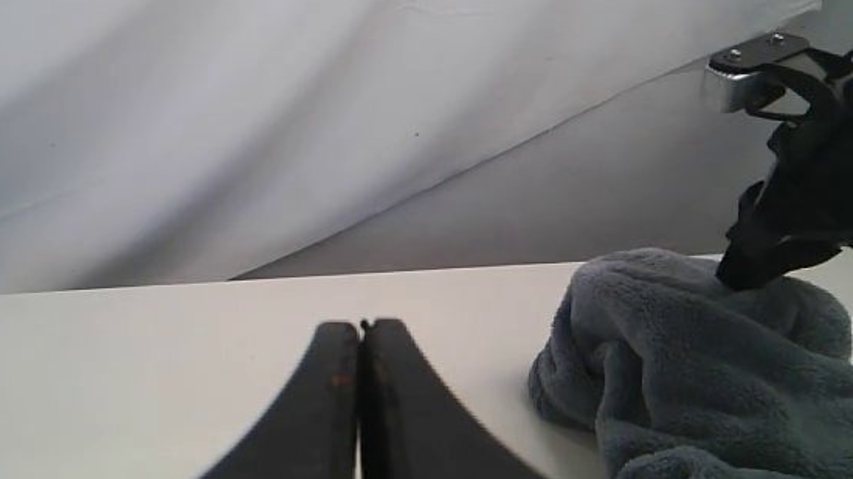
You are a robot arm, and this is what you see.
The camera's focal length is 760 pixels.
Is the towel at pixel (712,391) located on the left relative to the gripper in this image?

No

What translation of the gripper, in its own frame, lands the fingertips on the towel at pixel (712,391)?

Right by 14.1 cm, down by 10.6 cm, forward by 16.0 cm

